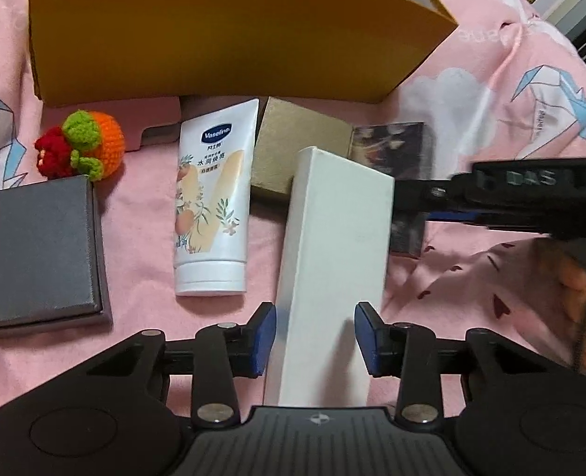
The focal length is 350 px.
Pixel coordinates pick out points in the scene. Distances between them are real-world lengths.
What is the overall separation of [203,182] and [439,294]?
0.160 m

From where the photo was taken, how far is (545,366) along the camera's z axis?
0.066 m

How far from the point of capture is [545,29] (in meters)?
0.406

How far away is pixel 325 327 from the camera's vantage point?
6.13 inches

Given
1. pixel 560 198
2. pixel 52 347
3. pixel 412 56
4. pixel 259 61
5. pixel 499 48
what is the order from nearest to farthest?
pixel 560 198, pixel 52 347, pixel 259 61, pixel 412 56, pixel 499 48

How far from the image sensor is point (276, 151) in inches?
7.94

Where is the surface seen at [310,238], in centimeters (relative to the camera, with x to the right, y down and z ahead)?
(0.8, 0.0, 15.7)

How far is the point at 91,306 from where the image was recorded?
0.454 ft

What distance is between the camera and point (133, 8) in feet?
0.466

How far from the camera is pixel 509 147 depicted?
27.7 cm

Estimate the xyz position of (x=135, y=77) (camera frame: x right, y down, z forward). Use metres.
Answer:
(-0.104, -0.102, 0.192)

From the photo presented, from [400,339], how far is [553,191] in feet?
0.274

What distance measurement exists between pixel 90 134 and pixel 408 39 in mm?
230

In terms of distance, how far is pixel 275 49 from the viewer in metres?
0.210

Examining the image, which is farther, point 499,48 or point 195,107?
point 499,48

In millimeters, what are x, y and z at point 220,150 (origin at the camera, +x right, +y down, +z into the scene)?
(-42, -50, 193)

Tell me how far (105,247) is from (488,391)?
0.630 feet

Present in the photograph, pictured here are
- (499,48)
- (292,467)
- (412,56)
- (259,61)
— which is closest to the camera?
(292,467)

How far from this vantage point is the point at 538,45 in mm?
273

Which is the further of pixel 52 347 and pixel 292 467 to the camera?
pixel 52 347

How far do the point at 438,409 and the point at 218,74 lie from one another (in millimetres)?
231

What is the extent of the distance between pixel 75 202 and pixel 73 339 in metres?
0.072

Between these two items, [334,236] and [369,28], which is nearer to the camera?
[334,236]
